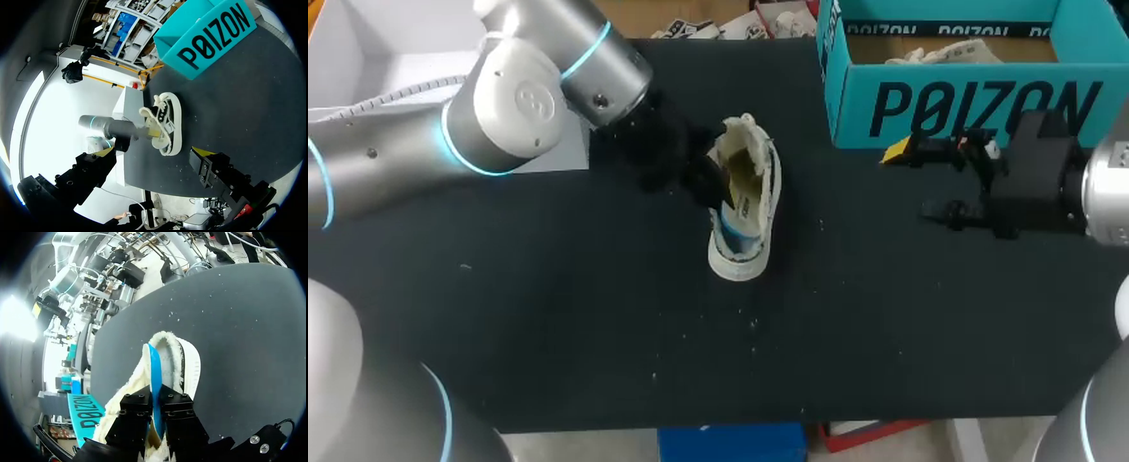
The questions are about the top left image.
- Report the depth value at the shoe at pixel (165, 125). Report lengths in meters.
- about 0.34 m
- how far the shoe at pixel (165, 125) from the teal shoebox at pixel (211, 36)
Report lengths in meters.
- about 0.33 m
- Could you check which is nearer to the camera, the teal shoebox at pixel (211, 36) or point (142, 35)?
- the teal shoebox at pixel (211, 36)
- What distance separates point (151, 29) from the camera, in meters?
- about 1.58 m
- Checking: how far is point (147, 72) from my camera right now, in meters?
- about 2.48 m
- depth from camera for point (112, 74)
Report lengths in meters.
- about 2.13 m
